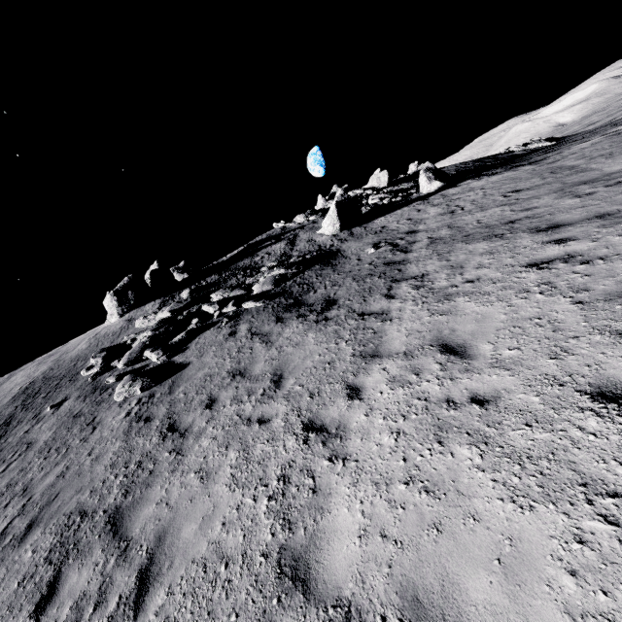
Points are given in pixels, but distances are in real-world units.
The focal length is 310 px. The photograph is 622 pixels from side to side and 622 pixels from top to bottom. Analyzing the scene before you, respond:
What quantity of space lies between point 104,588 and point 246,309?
10.0 metres

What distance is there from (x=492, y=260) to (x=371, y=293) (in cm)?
350

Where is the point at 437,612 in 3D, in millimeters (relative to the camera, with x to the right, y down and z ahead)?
(1050, 2498, 2574)

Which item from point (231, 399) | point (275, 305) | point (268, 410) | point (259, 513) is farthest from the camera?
point (275, 305)

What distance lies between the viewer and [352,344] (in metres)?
7.64

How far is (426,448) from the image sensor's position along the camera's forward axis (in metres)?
4.02

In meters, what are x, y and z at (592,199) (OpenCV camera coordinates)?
(7.67, -3.03, 8.48)

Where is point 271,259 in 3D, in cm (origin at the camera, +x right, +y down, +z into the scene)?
(-256, -332, 2025)

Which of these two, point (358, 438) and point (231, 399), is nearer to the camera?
point (358, 438)

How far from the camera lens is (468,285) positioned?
7395mm

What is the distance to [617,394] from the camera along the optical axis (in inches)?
132

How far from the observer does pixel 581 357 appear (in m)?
3.98

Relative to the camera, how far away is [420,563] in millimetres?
2943

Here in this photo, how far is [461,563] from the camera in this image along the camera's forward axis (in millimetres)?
2773

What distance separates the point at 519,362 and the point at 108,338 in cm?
1901

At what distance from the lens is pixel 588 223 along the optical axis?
7199mm

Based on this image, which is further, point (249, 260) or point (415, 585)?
point (249, 260)

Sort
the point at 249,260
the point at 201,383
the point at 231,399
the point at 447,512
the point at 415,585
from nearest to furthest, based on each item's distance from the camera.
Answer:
1. the point at 415,585
2. the point at 447,512
3. the point at 231,399
4. the point at 201,383
5. the point at 249,260

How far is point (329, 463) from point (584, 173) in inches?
542

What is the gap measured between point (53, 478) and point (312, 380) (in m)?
7.03

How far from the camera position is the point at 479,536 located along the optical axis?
287cm

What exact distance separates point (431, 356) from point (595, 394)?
7.93ft
